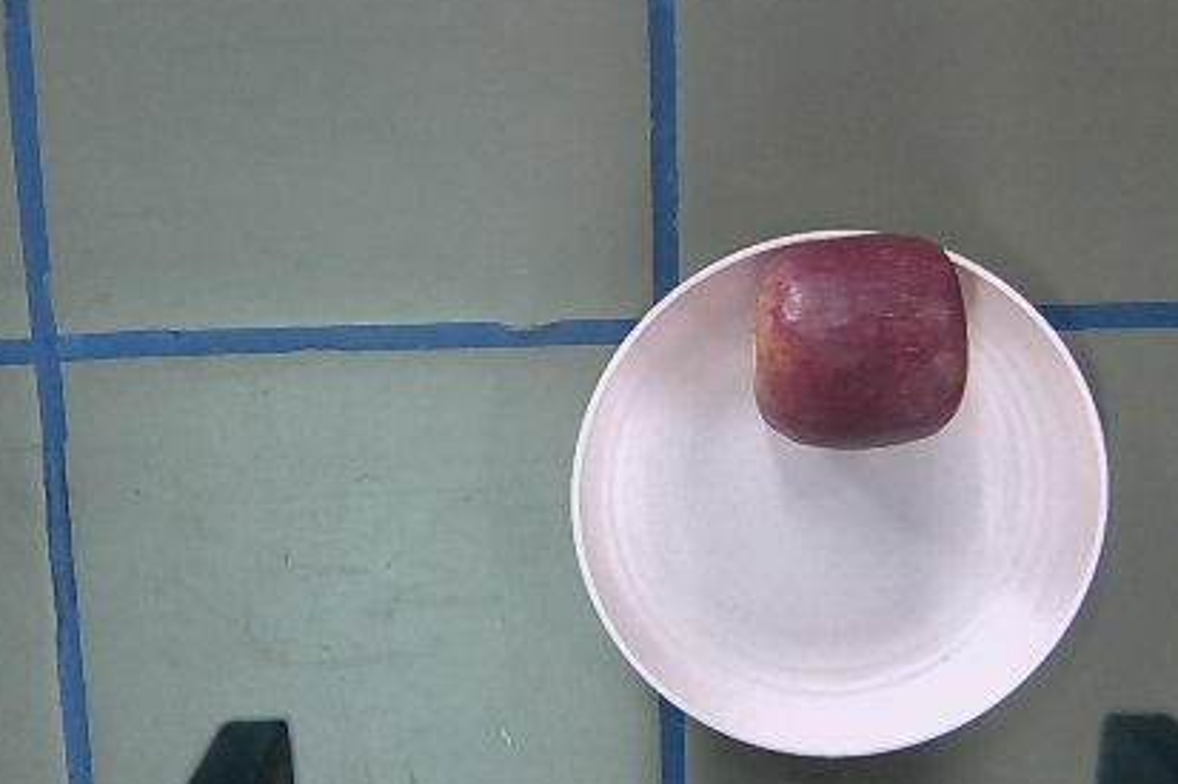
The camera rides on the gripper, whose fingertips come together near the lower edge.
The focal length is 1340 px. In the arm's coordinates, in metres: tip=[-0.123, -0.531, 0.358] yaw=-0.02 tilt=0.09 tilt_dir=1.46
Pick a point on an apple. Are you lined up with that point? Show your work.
Apple: at (862, 315)
Going straight down, the gripper lands at: (641, 427)
Offset right in the image ≈ 0.071 m
Offset up in the image ≈ 0.042 m
Image right, in the arm's axes = (cos(yaw), sin(yaw)) = (cos(-0.02), sin(-0.02)) = (1.000, -0.020)
Image up, in the arm's axes = (-sin(yaw), cos(yaw)) = (0.020, 1.000)
Move = offset right · image right + offset up · image up = 0.071 · (1.000, -0.020) + 0.042 · (0.020, 1.000) = (0.072, 0.041) m
Goal = tip + move = (-0.123, -0.531) + (0.072, 0.041) = (-0.051, -0.490) m
Distance to move = √(0.072² + 0.041²) = 0.083 m
Lined up (within 0.02 m)? 0.083 ≥ 0.02, so no
